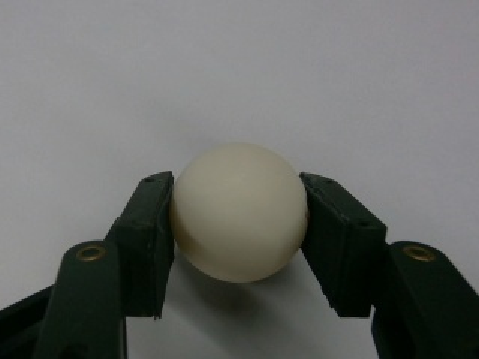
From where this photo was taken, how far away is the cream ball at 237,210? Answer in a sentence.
From the viewpoint of this photo, the cream ball at 237,210 is 0.071 meters away.
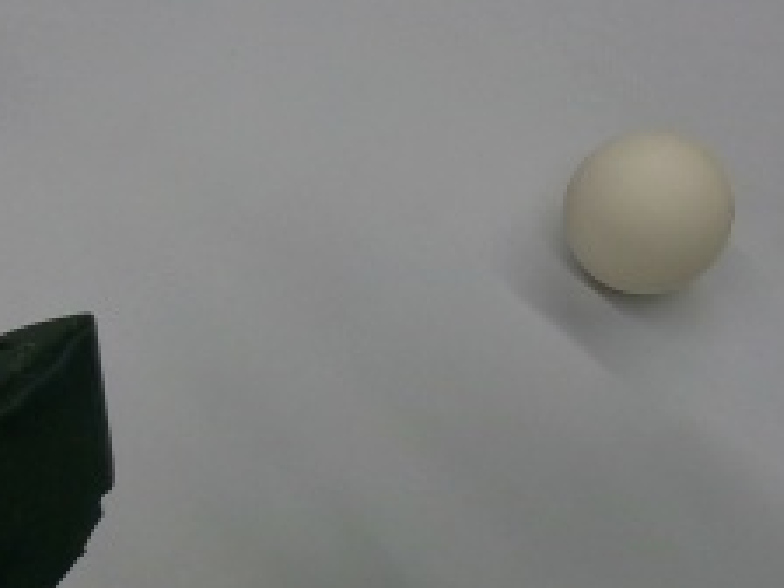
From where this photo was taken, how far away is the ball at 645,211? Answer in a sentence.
From the viewpoint of this photo, the ball at 645,211 is 0.172 meters away.
